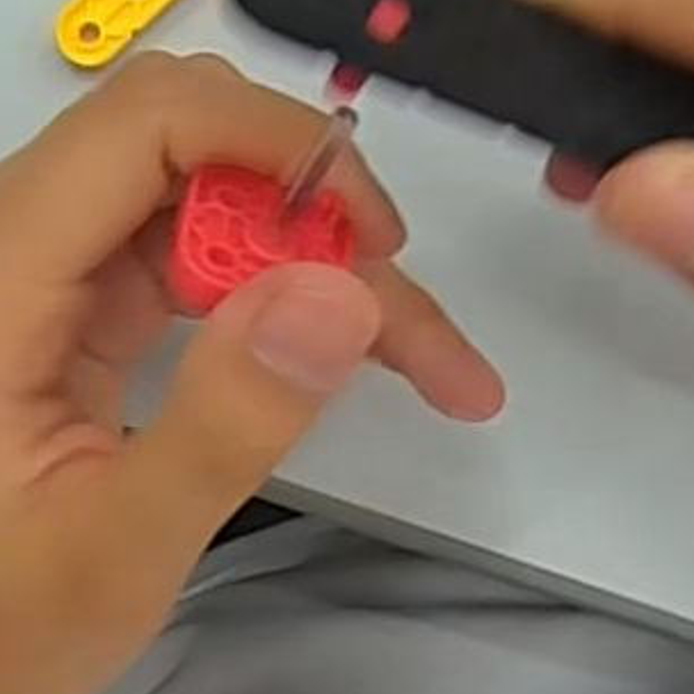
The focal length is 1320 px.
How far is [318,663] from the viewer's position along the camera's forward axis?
0.352 metres

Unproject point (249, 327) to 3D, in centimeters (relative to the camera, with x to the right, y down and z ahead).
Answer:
(-1.2, -0.3, 16.7)

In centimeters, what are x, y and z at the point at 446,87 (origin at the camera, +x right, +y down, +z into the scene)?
(1.2, -3.0, 15.3)

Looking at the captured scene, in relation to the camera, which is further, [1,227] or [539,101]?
[1,227]

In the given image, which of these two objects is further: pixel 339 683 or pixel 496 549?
pixel 339 683

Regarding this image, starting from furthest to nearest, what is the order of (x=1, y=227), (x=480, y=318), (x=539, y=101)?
(x=480, y=318), (x=1, y=227), (x=539, y=101)

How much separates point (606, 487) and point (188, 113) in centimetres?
13.3

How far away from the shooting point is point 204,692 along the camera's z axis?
1.138 ft

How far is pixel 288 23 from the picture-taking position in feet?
0.476

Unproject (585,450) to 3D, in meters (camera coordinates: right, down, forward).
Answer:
(0.048, 0.021, 0.270)

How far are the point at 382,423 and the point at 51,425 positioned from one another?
8.5cm

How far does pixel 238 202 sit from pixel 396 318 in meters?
0.045

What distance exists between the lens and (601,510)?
272 mm

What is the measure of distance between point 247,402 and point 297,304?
16mm

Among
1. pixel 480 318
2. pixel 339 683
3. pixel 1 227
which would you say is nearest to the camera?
pixel 1 227

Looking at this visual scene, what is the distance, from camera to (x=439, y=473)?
0.873ft

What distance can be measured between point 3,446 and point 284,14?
79 millimetres

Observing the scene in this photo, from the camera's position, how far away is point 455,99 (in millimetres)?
154

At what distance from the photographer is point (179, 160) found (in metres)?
0.182

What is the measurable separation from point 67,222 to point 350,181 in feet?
0.134

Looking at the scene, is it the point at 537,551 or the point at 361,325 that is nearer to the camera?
the point at 361,325

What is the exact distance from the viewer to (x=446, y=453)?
266 mm

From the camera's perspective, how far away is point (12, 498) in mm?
190
